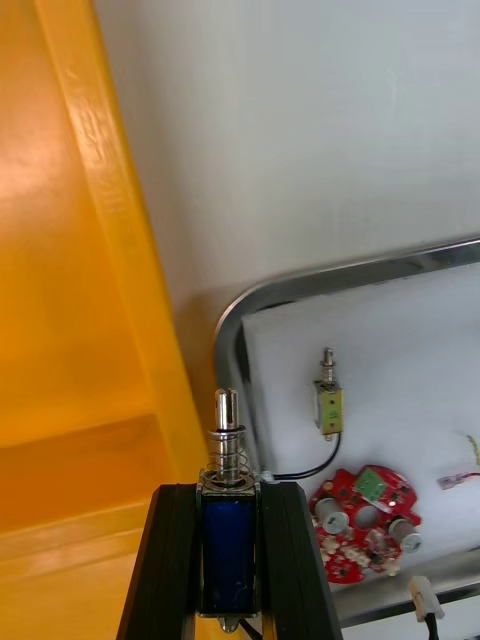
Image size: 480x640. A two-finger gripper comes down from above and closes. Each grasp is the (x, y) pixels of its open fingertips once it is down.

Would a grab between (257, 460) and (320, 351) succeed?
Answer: No

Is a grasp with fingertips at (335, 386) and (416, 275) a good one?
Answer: No

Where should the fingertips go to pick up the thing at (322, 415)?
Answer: [[295, 390], [352, 384]]

